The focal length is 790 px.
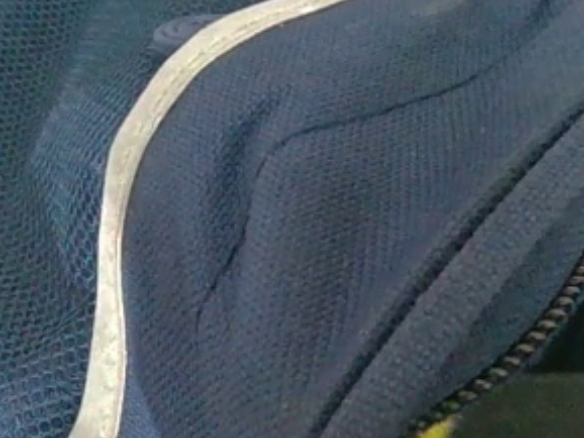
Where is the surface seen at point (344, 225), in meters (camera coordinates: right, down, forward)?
(0.006, 0.001, 0.097)

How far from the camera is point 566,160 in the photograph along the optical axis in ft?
0.291

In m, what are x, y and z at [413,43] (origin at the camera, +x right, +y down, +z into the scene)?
(0.017, -0.025, 0.119)

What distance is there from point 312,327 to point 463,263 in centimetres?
1.9

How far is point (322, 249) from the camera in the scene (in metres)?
0.096

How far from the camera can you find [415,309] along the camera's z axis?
0.257 feet

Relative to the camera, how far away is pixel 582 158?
8.9 centimetres

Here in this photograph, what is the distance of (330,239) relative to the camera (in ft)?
0.316

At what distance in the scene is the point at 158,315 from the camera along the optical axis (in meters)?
0.127

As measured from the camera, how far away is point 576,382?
0.129 metres

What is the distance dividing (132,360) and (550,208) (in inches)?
2.90

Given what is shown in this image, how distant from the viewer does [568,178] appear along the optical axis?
8.7 centimetres

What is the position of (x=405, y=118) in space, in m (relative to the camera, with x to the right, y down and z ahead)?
(0.015, -0.013, 0.108)

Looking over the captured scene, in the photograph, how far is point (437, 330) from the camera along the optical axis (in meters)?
0.077
